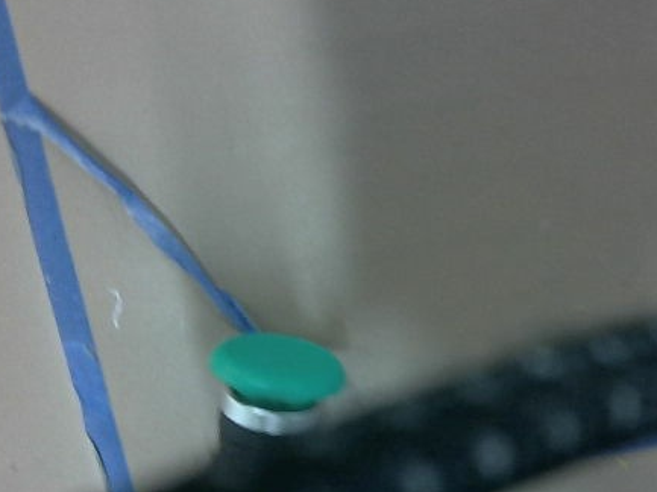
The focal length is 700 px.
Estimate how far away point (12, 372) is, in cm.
22.0
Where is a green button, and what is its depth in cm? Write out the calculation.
Location: (278, 371)
Opposite edges: (213, 371), (343, 371)
Apparent size = 343 - 213 = 130 px
Physical size ≈ 3.7 cm
Distance = focal length × physical size / apparent size = 700 × 3.7 / 130 = 19.9 cm
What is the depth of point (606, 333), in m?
0.220
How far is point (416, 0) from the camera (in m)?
0.200
